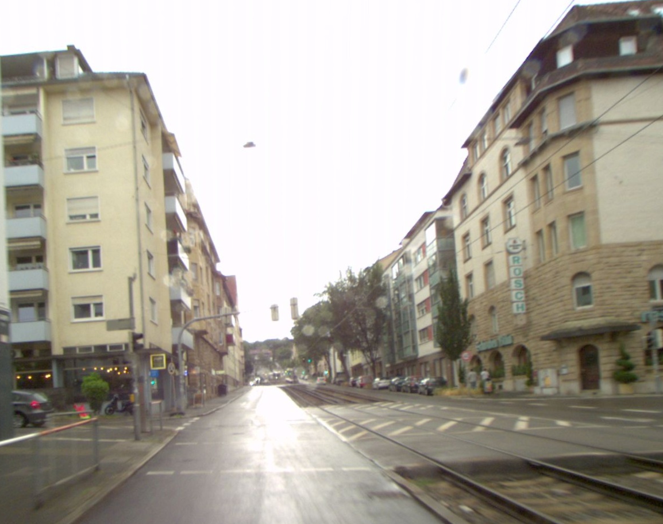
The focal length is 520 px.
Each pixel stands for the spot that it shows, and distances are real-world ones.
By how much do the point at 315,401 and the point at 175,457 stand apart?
47.0 feet

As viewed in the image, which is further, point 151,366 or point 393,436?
point 151,366

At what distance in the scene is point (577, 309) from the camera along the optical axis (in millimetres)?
30559

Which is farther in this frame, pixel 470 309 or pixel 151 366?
pixel 470 309

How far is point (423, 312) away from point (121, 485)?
52055 millimetres

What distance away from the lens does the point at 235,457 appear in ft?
34.1

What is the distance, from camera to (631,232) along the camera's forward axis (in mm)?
31011

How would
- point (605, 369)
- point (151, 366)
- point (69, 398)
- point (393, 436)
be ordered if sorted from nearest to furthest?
point (393, 436)
point (69, 398)
point (151, 366)
point (605, 369)

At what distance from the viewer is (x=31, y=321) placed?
82.6ft

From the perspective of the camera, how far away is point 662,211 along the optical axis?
31.4 meters

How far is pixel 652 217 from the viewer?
31351mm

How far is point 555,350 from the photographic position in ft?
105

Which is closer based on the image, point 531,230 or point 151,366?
point 151,366

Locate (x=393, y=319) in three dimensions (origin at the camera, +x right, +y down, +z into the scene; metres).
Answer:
(7.80, 7.83, 71.26)

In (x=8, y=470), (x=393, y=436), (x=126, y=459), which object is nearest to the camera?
(x=8, y=470)

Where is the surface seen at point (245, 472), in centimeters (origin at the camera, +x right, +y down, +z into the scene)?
(-156, 376, 883)

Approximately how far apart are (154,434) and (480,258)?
32982 mm

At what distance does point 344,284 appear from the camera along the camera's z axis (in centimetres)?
6451

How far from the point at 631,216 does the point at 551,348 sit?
782 centimetres

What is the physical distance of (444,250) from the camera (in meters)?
53.7

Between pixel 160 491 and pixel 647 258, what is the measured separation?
30305 millimetres

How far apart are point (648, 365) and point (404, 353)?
1498 inches

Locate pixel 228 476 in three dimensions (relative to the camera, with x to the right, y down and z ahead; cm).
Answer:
(-178, 368, 842)
